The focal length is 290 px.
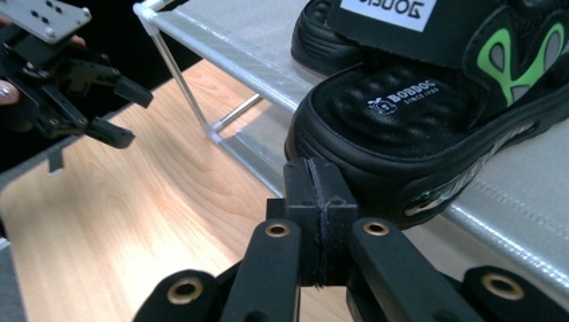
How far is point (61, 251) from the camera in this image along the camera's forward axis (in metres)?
0.363

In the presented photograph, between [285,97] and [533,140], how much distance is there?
0.127 metres

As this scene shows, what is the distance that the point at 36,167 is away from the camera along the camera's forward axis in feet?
1.500

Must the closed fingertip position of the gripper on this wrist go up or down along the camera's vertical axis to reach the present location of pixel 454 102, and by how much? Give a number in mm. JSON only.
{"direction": "up", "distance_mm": 26}

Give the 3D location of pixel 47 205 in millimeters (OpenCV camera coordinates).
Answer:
(-334, 64, 409)

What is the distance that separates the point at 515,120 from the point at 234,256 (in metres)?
0.281

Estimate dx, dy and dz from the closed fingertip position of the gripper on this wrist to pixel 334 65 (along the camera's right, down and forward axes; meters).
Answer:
(0.021, -0.064, 0.062)

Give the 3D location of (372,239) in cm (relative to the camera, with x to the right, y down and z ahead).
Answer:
(2.0, 1.8, 6.5)

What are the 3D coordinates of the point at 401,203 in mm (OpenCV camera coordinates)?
(37, 13, 91)

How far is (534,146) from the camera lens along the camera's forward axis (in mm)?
136

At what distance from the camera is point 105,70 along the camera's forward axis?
321 millimetres

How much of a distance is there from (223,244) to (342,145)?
0.895 feet

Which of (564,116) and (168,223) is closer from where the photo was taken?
(564,116)

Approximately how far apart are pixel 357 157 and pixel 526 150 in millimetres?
101

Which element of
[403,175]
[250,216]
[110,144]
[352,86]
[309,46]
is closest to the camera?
[403,175]

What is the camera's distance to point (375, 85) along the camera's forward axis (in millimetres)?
110

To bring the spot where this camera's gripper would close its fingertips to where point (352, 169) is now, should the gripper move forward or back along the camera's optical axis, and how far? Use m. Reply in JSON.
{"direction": "back", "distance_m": 0.019}

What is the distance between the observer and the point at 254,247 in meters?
0.062

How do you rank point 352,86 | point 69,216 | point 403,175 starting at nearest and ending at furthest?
point 403,175 < point 352,86 < point 69,216

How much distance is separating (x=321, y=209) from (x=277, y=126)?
0.347 metres

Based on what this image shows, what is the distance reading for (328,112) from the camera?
0.104 m

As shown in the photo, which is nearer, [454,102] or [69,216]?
[454,102]

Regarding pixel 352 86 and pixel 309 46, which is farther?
pixel 309 46

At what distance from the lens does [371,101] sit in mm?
102

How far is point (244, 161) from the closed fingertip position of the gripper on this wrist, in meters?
0.283

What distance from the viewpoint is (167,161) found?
16.39 inches

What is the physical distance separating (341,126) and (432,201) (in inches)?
1.51
